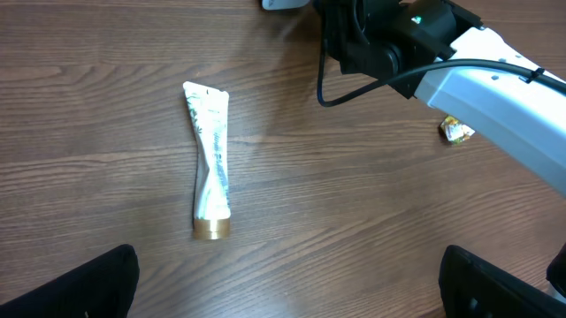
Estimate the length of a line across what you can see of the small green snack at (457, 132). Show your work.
True size ≈ 5.2 cm
Edge pixels: (443, 122), (466, 139)
Size in the image = √((466 - 443)² + (139 - 122)²) = 29 px
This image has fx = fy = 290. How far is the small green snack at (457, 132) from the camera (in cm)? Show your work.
Distance from the camera = focal length · true size / size in the image = 290 · 5.2 / 29 = 52.0 cm
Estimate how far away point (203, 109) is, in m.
0.386
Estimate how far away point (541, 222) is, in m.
0.611
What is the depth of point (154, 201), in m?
0.395
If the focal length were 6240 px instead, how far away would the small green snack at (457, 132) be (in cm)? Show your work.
Distance from the camera = focal length · true size / size in the image = 6240 · 5.2 / 29 = 1118.9 cm
